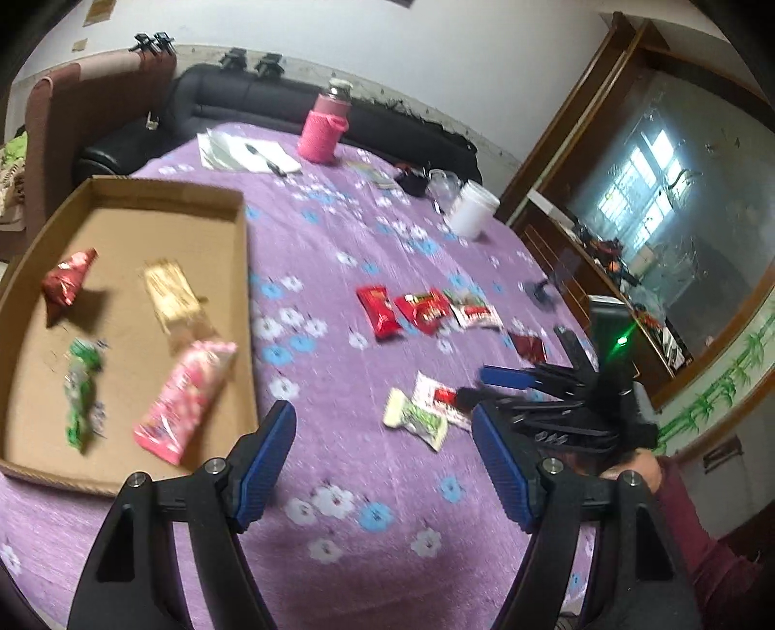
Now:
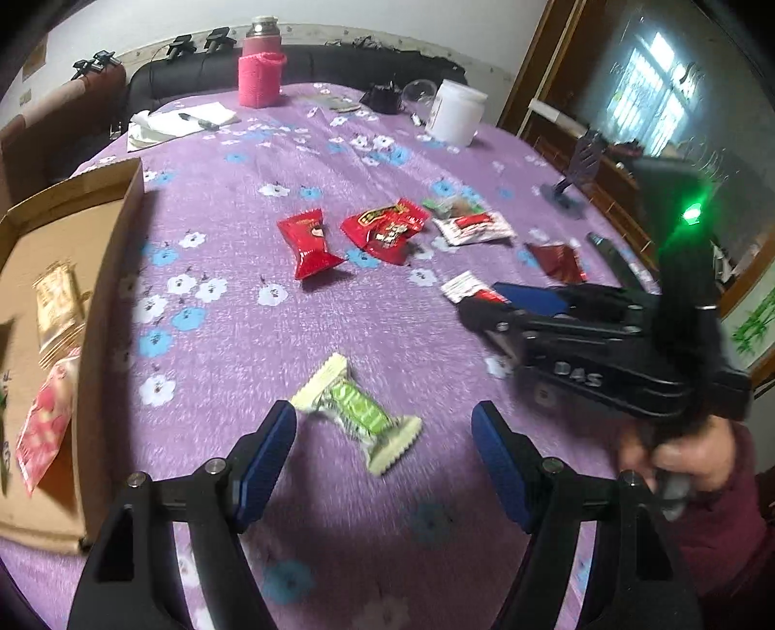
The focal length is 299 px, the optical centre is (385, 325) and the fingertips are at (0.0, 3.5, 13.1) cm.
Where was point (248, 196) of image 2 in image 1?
[327, 258]
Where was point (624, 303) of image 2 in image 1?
[573, 381]
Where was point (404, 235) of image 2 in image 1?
[438, 317]
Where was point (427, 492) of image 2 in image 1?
[449, 470]
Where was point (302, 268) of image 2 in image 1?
[381, 329]
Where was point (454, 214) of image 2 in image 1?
[464, 304]
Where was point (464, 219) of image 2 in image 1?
[470, 308]
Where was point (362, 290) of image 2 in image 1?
[411, 348]
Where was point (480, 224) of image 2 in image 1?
[481, 313]
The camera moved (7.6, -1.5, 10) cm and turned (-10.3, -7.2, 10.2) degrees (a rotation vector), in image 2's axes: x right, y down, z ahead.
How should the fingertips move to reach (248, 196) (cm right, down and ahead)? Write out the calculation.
Match in image 1: (327, 258)
Lens distortion: too large to triangulate
Depth ≈ 22.2 cm
Right of the camera ≈ -11.9 cm
Down from the camera ≈ -11.2 cm
From the fingertips = (right, down, depth) - fingertips = (-11.9, -11.2, 22.2) - (0.0, 3.5, 13.1) = (-11.9, -14.7, 9.1) cm
Between the fingers? no
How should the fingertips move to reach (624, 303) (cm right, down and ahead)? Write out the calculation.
Match in image 1: (573, 381)
Lens distortion: too large to triangulate
Depth ≈ 13.5 cm
Right of the camera ≈ 14.3 cm
Down from the camera ≈ -1.3 cm
From the fingertips = (right, down, depth) - fingertips = (14.3, -1.3, 13.5) - (0.0, 3.5, 13.1) = (14.3, -4.8, 0.4) cm
Between the fingers? no
